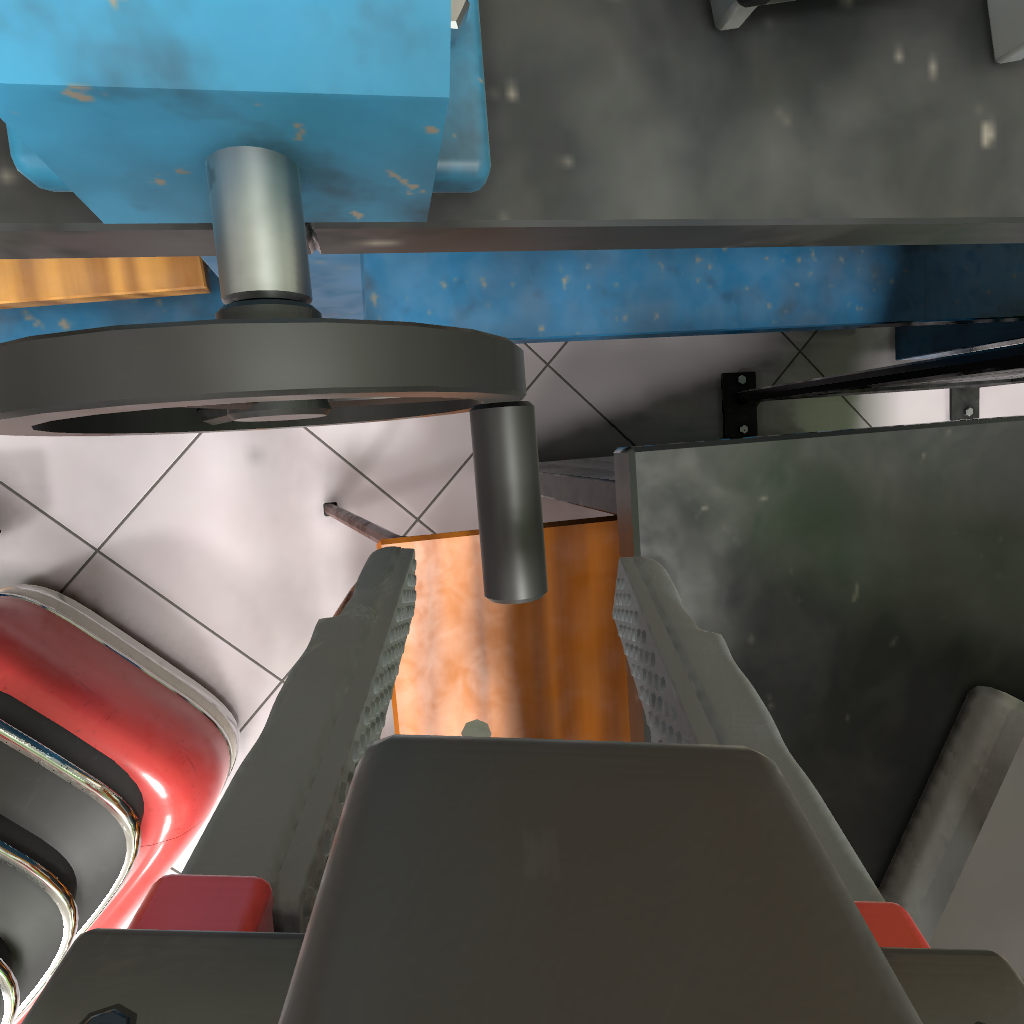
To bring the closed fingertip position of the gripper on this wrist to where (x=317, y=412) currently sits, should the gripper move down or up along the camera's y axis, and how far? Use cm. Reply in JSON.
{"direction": "up", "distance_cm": 4.5}

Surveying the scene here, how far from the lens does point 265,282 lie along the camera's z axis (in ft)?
0.561

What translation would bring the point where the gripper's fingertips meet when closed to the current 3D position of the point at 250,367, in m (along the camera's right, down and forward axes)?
(-0.048, -0.044, -0.049)

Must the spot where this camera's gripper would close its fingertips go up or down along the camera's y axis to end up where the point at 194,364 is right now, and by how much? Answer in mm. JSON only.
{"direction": "up", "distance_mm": 44}

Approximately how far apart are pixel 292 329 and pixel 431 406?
0.357 feet

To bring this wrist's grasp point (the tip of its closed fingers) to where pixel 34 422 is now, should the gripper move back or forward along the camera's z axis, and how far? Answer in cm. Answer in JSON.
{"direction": "back", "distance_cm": 2.9}

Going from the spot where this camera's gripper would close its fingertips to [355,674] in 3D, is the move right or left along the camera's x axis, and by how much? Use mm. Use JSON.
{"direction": "left", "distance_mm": 28}

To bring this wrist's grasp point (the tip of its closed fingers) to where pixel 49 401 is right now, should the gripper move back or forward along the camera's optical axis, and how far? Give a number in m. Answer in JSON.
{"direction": "back", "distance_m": 0.049}

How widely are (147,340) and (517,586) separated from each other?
0.379ft

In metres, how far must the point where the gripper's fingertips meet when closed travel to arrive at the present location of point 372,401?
0.068

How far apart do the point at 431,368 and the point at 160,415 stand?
12.6 centimetres

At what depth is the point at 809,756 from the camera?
16.62 inches

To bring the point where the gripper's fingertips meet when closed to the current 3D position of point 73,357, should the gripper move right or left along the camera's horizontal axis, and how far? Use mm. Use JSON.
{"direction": "left", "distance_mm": 79}

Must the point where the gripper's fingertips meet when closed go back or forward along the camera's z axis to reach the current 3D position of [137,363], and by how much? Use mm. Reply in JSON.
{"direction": "back", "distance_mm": 52}

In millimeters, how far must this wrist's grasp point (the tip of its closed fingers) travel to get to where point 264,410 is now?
80

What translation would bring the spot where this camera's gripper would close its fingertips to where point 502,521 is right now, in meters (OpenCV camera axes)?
(-0.004, -0.015, 0.025)

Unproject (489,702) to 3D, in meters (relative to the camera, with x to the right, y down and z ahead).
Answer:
(-0.024, 0.204, 0.701)

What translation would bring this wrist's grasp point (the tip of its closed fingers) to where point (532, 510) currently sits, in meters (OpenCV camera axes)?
(0.005, -0.018, 0.027)

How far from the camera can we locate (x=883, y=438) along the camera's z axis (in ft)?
1.354

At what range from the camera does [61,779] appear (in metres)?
0.782
